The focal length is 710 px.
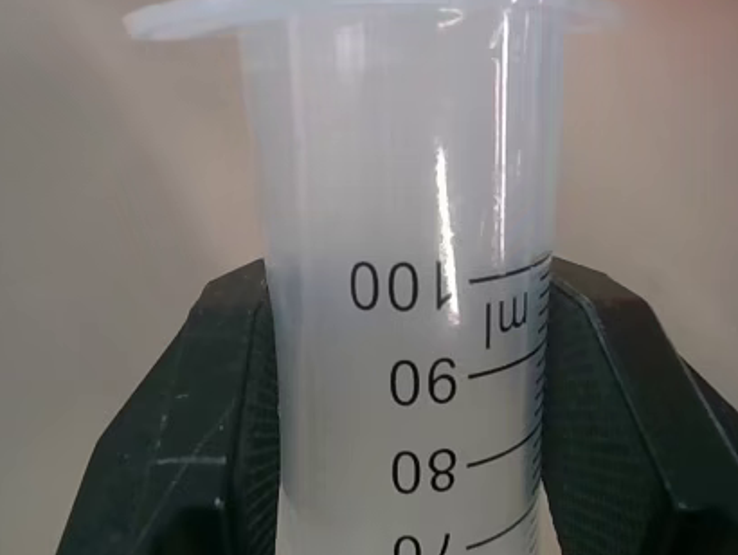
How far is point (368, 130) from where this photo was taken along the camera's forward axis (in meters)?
0.07

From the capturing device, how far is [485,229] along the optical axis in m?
0.08

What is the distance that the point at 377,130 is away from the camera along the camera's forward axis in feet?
0.24

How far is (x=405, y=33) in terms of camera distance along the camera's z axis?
0.236 feet

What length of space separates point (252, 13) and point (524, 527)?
6.9 centimetres

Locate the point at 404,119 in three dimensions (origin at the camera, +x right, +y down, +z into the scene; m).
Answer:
(0.004, -0.017, 0.074)

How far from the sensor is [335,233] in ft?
0.25

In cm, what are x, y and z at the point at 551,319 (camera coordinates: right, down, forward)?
(2.1, 0.5, 8.5)

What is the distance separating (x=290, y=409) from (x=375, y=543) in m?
0.02

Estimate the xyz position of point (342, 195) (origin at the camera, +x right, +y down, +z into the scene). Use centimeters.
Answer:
(-0.3, -0.9, 7.5)

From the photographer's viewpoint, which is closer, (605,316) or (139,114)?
(605,316)

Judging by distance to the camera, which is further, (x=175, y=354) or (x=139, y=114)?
(x=139, y=114)

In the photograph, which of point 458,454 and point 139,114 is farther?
point 139,114

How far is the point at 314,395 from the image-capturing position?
8.3 centimetres

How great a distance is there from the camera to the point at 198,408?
0.07m

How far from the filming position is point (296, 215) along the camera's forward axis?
7.7 centimetres

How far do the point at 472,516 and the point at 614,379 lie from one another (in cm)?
2.6

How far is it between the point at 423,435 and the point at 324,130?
3.5 cm

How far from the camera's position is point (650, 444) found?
6.3 centimetres
